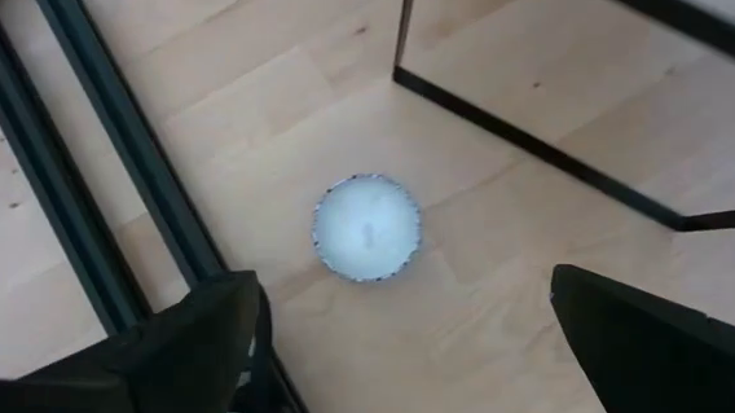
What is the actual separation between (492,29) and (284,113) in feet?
0.462

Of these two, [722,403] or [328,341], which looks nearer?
[722,403]

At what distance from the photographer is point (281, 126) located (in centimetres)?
26.2

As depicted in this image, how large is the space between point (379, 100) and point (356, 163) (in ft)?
0.139

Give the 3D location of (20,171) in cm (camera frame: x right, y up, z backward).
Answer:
(-21.5, 2.2, -25.4)

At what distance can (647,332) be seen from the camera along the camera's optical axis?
2.96 inches

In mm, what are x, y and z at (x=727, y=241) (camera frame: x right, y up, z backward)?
(215, -21, -249)

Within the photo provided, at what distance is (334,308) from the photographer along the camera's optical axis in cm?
25.2

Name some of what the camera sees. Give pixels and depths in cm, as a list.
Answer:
- silvery-white tealight (365,228): 22.4 cm

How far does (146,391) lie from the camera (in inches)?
2.43

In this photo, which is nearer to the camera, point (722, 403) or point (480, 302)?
point (722, 403)

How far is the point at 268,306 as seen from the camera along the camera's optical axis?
0.249 m

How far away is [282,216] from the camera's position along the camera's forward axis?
0.845 ft

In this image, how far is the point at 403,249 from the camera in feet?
0.720

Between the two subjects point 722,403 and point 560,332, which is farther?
point 560,332

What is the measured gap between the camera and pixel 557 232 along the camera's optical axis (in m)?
0.252

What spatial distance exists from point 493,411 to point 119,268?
23.1cm

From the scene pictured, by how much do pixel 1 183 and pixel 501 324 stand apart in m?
0.319
